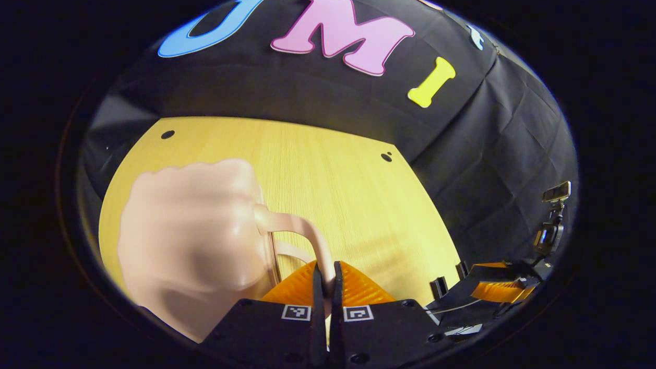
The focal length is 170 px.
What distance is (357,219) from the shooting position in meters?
0.445

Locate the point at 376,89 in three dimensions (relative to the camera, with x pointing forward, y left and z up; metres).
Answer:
(0.508, -0.171, 0.396)

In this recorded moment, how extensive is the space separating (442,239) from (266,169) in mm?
685

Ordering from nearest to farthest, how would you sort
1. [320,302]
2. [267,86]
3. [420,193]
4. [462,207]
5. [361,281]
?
[320,302] < [361,281] < [267,86] < [420,193] < [462,207]

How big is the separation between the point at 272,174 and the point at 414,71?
0.649m

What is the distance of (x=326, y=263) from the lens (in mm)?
115

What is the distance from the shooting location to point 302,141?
590 mm

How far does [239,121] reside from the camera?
54.3 cm

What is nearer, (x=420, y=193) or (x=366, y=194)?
(x=366, y=194)

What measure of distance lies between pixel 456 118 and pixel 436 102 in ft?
0.777

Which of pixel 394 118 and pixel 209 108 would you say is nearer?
pixel 209 108

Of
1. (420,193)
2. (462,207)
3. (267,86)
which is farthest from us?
(462,207)

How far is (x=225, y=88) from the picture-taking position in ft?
1.264

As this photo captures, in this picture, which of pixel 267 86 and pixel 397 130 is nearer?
pixel 267 86

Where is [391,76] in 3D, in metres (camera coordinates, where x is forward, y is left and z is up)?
(0.450, -0.219, 0.439)

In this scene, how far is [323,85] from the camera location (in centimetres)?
47.3

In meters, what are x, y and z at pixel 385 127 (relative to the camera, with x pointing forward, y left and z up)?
(0.706, -0.263, 0.298)

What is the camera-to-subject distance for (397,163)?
2.434ft

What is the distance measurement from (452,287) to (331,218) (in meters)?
0.517

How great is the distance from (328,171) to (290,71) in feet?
1.282

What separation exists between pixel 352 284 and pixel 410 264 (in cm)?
41.2

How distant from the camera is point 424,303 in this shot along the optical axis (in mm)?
303

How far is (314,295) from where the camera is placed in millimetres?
80
